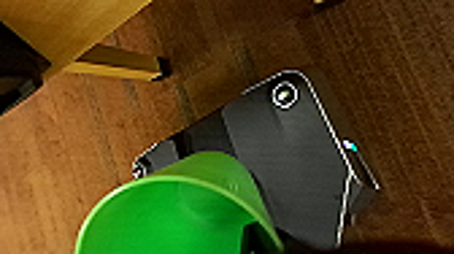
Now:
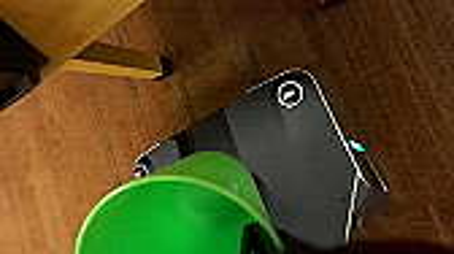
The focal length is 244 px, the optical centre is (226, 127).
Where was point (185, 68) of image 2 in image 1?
[182, 69]
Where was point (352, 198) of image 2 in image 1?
[344, 196]
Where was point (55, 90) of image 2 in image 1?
[54, 90]
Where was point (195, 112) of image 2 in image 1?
[193, 112]
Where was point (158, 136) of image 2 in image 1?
[156, 136]
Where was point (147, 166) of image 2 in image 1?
[145, 165]
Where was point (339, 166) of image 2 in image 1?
[332, 164]
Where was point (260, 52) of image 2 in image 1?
[257, 53]
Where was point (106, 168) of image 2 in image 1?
[106, 169]
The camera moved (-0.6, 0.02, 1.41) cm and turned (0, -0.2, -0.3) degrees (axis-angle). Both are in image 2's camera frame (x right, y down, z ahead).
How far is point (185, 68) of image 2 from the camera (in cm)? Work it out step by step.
Match in image 1: (182, 69)
Lens distortion: small
With the camera's turn undone = (182, 69) rotated by (0, 0.2, 0.3) degrees = (183, 69)
Shift in x = 183 − 185 = -2 px, too small to triangulate
Depth ≈ 100.1 cm
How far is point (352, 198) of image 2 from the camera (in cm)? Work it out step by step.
Match in image 1: (344, 196)
Lens distortion: small
With the camera's turn undone = (344, 196) rotated by (0, 0.2, 0.3) degrees = (345, 197)
Shift in x = 345 − 352 = -7 px, too small to triangulate
Depth ≈ 44.2 cm
